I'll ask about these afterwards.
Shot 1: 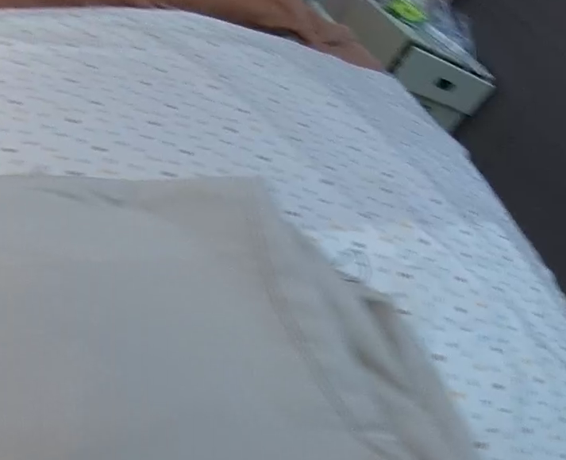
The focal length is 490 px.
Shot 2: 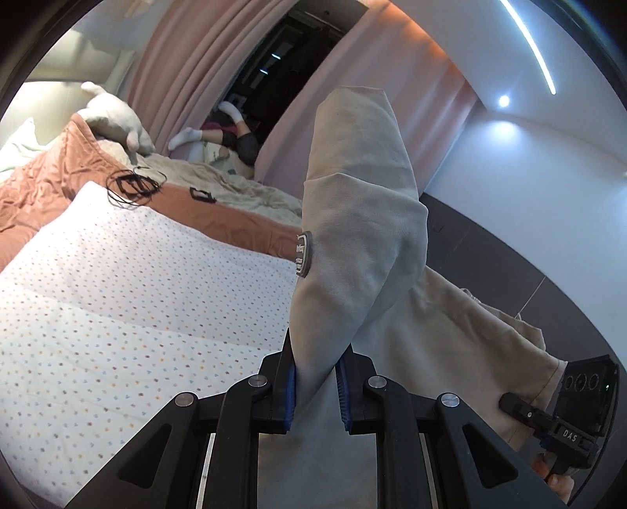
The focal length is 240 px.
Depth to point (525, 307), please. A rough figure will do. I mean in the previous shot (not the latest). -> around 534 millimetres
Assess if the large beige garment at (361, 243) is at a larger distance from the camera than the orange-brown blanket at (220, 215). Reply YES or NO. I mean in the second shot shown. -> NO
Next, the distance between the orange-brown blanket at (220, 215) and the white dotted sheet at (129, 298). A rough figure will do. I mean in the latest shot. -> around 498 millimetres
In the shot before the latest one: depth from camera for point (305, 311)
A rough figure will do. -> around 343 millimetres
